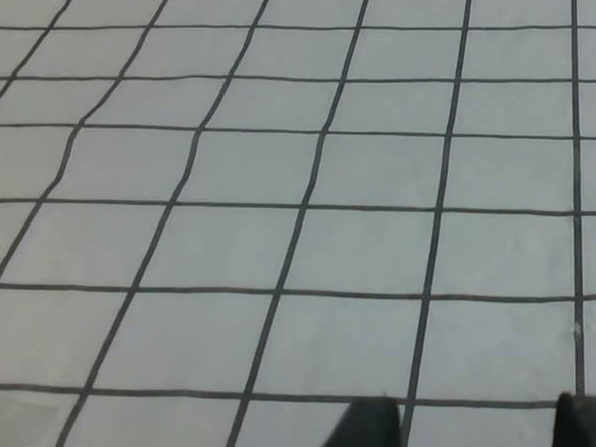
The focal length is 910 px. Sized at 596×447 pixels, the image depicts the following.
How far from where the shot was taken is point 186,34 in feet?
1.383

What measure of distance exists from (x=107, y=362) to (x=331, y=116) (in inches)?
5.23

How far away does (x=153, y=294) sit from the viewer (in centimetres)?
30.6

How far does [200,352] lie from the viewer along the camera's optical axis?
28.5 centimetres

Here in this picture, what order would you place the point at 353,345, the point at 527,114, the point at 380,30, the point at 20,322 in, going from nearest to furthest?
the point at 353,345, the point at 20,322, the point at 527,114, the point at 380,30

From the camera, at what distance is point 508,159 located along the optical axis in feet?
1.076

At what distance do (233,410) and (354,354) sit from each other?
39 mm

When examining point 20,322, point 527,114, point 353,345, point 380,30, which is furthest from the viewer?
point 380,30

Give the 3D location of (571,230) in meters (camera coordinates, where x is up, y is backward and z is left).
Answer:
(-0.002, -0.297, -0.092)

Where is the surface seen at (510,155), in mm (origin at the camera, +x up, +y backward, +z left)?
(25, -330, -78)

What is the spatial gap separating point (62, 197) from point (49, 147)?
33 millimetres

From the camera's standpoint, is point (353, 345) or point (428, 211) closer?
point (353, 345)

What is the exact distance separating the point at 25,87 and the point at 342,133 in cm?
14.3

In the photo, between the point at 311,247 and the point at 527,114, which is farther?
the point at 527,114

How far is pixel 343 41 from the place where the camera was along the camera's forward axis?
0.401 metres

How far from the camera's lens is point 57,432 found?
27.3 centimetres

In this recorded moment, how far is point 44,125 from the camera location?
0.384 meters

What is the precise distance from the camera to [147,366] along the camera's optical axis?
0.934ft

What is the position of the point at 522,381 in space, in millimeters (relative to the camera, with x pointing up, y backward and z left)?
(-46, -258, -64)

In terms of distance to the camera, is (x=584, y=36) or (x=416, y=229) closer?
(x=416, y=229)

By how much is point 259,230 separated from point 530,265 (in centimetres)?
9.5

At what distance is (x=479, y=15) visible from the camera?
0.400 metres

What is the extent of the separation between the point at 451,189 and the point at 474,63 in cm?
7.8
